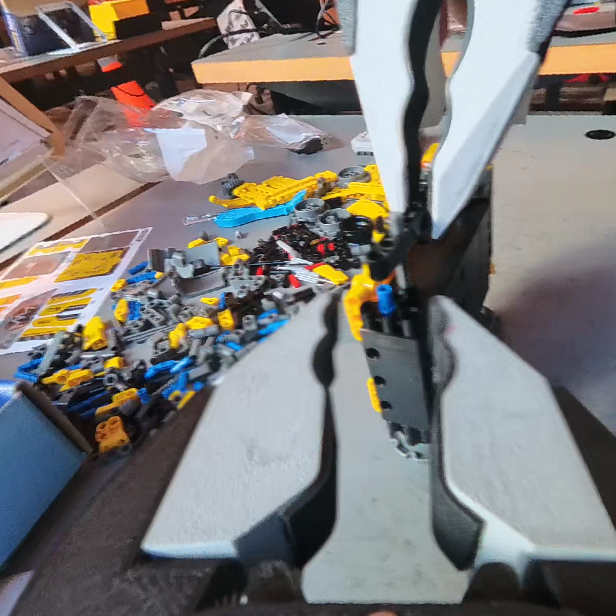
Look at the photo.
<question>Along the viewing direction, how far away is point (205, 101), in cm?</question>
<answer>From where the picture was taken, point (205, 101) is about 64.2 centimetres away.</answer>
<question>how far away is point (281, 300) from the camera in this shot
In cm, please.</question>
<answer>Relative to the camera, point (281, 300) sits at a depth of 34.5 centimetres.</answer>
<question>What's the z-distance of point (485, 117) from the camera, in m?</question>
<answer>The camera sees point (485, 117) at a depth of 0.136 metres.</answer>
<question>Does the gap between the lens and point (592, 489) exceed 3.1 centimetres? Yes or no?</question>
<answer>yes</answer>
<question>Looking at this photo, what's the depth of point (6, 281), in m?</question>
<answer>Point (6, 281) appears at a camera distance of 0.473 metres.</answer>
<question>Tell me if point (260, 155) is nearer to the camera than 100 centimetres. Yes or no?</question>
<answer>yes</answer>
